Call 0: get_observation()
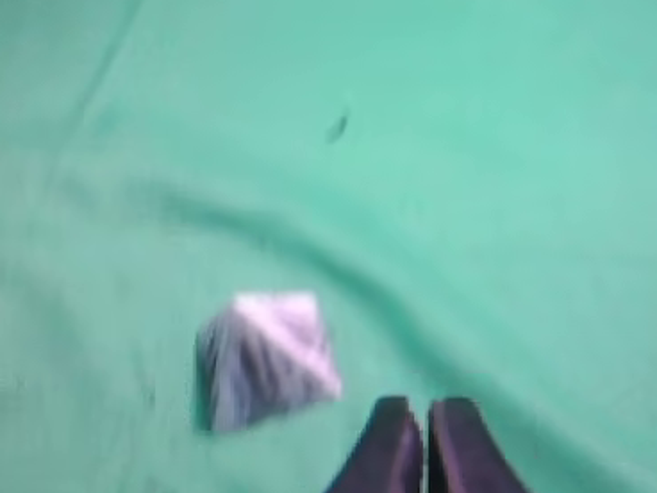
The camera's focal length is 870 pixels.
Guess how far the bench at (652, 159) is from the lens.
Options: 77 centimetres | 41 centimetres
41 centimetres

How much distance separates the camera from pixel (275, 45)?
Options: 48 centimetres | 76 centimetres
48 centimetres

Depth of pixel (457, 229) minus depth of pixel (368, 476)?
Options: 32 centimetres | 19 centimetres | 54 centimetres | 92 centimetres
32 centimetres

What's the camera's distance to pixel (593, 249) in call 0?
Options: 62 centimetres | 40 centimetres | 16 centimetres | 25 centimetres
40 centimetres

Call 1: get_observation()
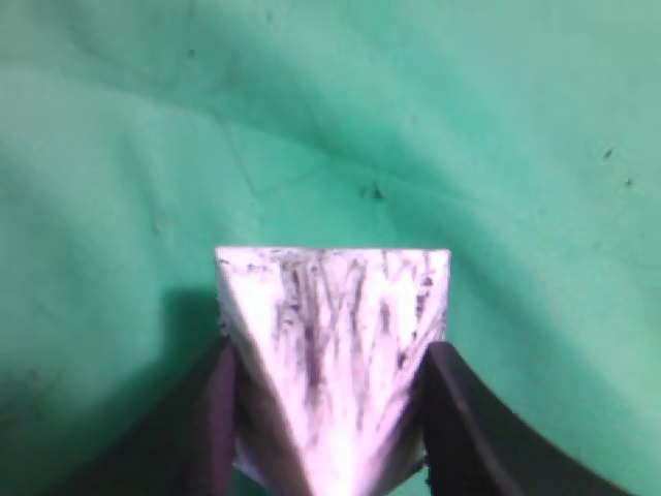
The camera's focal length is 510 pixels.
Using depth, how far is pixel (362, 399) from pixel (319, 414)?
1 centimetre.

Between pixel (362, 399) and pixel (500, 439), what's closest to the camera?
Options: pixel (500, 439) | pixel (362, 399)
pixel (500, 439)

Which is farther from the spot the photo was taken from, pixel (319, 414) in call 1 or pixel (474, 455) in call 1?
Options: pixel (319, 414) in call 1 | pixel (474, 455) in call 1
pixel (319, 414) in call 1

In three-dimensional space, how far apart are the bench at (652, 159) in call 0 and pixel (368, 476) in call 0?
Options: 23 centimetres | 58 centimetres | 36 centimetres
36 centimetres

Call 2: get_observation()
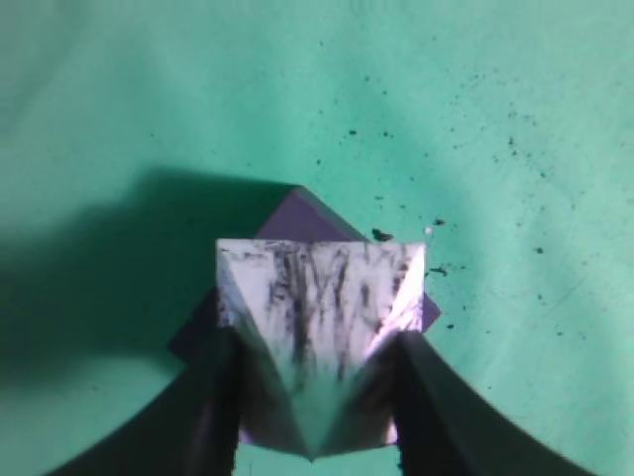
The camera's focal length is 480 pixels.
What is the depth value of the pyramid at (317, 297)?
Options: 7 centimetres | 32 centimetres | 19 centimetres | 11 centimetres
11 centimetres

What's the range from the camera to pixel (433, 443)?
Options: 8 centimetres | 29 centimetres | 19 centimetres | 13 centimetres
8 centimetres

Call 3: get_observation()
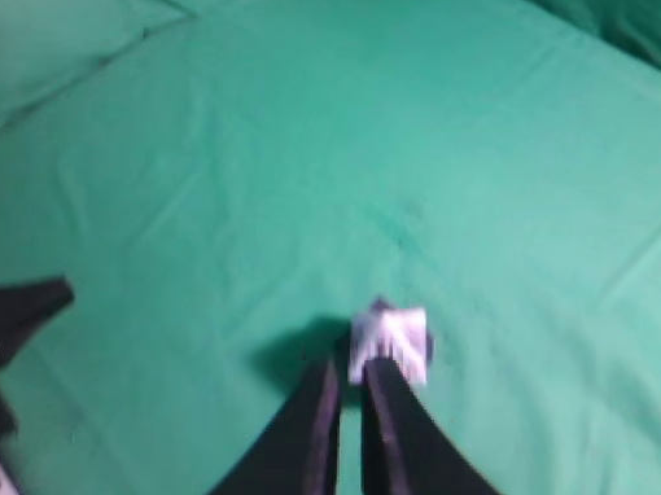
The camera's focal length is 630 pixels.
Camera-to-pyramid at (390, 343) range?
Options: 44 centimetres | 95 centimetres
44 centimetres

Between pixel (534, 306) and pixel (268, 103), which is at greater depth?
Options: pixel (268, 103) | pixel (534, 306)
pixel (268, 103)

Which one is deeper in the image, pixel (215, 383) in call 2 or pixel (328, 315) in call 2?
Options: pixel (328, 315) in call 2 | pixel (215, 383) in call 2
pixel (328, 315) in call 2

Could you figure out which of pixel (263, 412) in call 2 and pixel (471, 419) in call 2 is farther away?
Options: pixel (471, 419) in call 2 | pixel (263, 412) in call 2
pixel (263, 412) in call 2

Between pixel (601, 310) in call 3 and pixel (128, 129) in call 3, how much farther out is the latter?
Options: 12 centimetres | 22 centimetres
12 centimetres

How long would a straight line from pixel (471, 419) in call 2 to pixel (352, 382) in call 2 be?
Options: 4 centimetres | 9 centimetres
4 centimetres

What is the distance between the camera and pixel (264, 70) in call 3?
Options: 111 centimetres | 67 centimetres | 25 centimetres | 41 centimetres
67 centimetres

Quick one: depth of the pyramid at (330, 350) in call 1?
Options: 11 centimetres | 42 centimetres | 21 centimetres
11 centimetres

